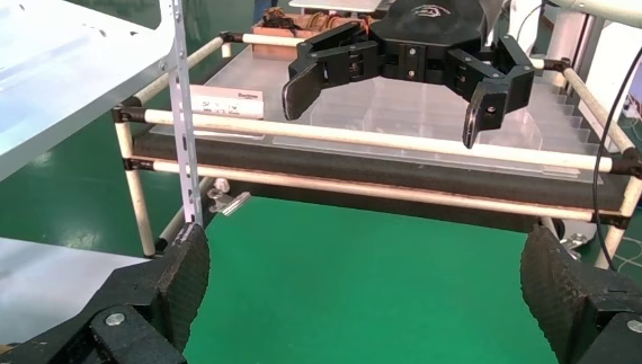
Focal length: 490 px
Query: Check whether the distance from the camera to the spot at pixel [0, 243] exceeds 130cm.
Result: no
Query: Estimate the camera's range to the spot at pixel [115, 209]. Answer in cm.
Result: 220.9cm
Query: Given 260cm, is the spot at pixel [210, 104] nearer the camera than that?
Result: yes
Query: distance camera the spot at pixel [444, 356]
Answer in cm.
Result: 56.9cm
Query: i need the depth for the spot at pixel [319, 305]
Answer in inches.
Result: 25.0in
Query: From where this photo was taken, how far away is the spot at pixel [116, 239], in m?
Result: 2.019m
